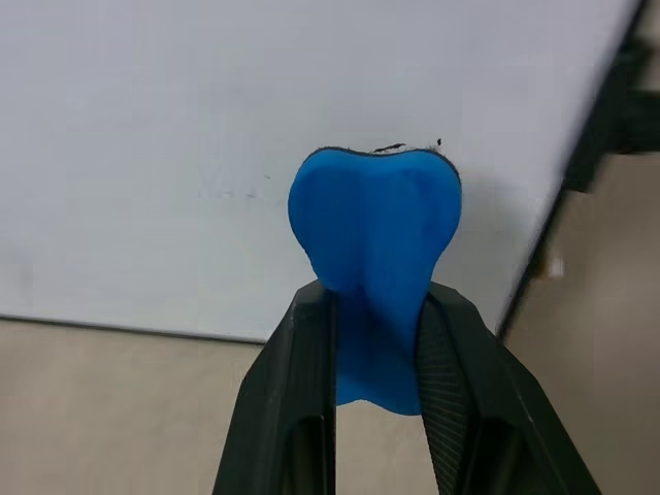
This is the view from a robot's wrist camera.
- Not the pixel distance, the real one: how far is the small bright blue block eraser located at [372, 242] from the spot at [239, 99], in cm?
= 5.9
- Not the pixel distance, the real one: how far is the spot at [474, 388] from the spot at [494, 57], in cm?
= 7.7
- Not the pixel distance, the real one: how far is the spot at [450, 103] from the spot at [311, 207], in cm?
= 5.2
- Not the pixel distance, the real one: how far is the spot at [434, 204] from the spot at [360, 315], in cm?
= 2.7
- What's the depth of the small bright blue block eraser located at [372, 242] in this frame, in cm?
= 7.9
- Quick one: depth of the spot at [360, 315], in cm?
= 8.5
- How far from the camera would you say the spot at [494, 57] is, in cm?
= 9.6
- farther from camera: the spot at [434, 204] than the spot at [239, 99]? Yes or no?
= no
